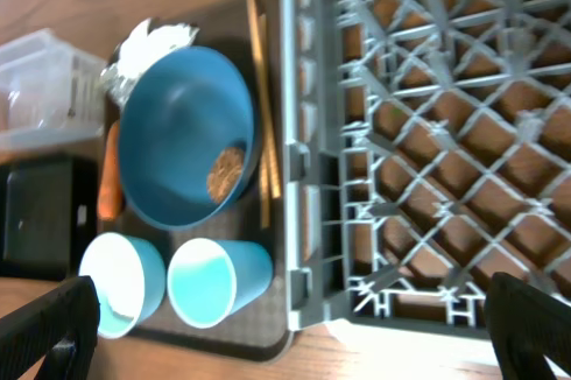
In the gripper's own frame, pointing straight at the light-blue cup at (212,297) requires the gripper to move down.
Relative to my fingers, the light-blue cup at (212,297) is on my left.
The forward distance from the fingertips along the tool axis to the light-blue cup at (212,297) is 0.214 metres.
